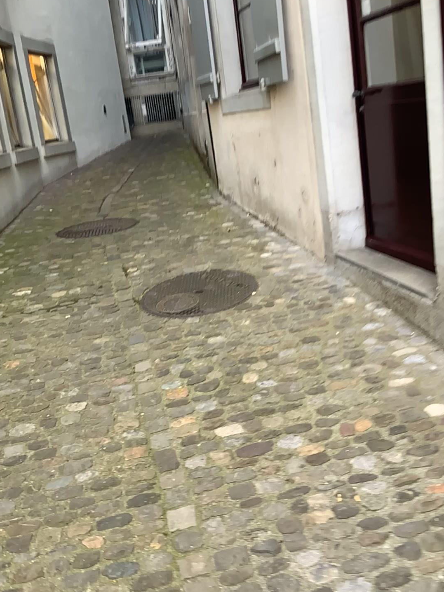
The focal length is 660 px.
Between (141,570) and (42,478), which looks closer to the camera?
(141,570)

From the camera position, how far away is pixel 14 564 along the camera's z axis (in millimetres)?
2003

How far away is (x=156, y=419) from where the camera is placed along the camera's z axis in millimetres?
2652

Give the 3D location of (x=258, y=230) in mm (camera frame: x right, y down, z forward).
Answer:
(275, -489, 4936)

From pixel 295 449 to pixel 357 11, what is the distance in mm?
2499

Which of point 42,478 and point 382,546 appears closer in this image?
point 382,546

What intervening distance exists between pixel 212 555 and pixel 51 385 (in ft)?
4.62

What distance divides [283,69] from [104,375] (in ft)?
7.53

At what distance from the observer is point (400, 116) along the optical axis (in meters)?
3.31

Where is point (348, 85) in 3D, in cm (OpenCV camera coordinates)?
(71, -119, 370)

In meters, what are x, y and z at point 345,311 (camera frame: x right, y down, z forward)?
(0.62, 0.08, 3.32)

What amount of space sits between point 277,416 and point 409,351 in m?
0.71

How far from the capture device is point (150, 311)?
146 inches

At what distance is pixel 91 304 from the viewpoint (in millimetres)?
3937

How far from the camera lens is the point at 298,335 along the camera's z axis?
10.3 ft

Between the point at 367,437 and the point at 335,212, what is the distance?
188 cm

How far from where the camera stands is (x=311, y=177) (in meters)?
4.02

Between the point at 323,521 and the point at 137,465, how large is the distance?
0.74m

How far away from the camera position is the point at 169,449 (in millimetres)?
2444

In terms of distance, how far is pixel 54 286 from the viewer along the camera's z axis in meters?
4.35
